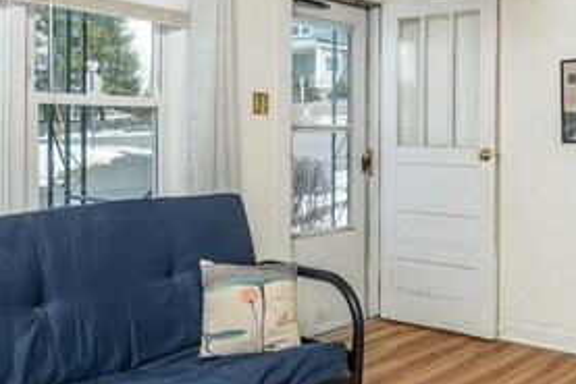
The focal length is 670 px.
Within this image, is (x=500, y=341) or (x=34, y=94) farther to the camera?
(x=500, y=341)

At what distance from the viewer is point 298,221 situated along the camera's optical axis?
437cm

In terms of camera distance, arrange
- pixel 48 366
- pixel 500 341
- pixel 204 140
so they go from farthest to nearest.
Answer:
1. pixel 500 341
2. pixel 204 140
3. pixel 48 366

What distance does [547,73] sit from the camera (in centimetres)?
385

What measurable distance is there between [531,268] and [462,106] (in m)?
1.10

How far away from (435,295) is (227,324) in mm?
1925

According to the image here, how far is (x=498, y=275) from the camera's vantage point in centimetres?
419

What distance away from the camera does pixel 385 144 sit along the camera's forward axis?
4607 millimetres

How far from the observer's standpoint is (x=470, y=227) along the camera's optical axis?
13.9 feet

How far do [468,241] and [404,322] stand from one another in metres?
0.77

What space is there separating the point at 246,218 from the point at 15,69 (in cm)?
124

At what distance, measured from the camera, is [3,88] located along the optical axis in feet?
9.95

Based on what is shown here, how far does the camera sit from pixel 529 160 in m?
3.99

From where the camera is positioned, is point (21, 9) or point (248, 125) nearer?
point (21, 9)

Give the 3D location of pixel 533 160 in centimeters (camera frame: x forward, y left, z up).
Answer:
(397, -150, 19)

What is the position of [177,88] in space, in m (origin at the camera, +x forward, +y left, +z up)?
(3.59, 0.55, 0.55)

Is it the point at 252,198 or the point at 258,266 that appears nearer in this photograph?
the point at 258,266

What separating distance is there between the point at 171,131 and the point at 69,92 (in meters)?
0.56

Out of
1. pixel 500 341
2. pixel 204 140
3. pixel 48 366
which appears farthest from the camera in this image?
pixel 500 341

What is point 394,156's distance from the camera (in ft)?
15.0

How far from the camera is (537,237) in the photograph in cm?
399

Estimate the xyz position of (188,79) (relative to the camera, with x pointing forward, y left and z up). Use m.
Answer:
(3.52, 0.49, 0.58)

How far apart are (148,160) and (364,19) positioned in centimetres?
192
